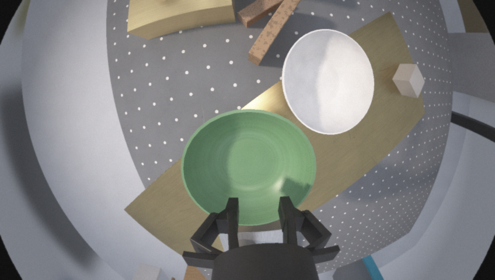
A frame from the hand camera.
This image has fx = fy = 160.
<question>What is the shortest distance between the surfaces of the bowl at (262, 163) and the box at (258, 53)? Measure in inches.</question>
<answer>1.8</answer>
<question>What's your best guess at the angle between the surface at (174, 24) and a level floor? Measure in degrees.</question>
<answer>90</answer>
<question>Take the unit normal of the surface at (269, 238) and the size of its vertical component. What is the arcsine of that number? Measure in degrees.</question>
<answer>90</answer>
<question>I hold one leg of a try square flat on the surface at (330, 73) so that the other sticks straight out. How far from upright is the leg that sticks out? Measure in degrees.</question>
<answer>0</answer>
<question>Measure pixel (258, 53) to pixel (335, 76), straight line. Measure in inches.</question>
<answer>4.3</answer>
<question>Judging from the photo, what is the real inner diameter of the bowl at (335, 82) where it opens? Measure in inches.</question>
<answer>4.2</answer>
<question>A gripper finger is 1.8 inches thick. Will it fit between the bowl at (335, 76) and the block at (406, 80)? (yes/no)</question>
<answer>Yes</answer>
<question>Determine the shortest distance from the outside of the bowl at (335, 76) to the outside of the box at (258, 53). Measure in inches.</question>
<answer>0.7</answer>
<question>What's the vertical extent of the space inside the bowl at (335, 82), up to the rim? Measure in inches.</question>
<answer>1.6</answer>
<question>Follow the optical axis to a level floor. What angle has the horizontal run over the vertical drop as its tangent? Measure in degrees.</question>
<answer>20</answer>
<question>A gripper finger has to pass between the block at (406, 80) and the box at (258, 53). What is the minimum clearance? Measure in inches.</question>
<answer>7.2</answer>
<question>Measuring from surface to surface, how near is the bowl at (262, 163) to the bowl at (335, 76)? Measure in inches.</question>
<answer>0.2</answer>
